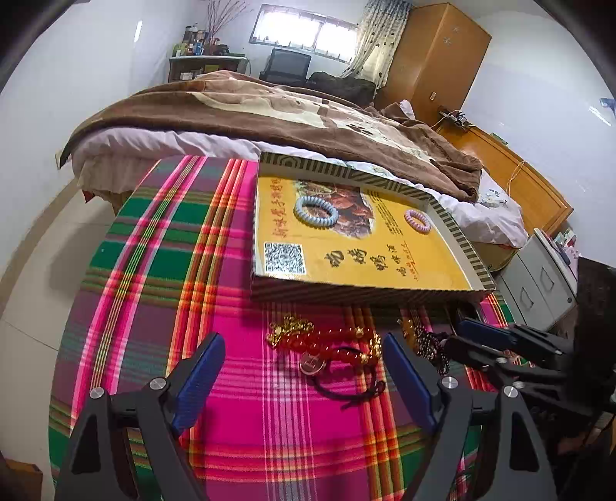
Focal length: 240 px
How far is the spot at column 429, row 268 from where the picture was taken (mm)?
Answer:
It's roughly 290 mm from the lens.
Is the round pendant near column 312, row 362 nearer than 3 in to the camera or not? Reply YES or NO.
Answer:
NO
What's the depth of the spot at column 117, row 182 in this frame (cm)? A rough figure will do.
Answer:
Estimated at 43 cm.
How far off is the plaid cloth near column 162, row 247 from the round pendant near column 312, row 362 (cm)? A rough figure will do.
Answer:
It's about 17 cm.
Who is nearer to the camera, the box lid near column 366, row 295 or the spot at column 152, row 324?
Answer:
The spot at column 152, row 324, it seems.
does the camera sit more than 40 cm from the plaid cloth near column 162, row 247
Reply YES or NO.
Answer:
NO
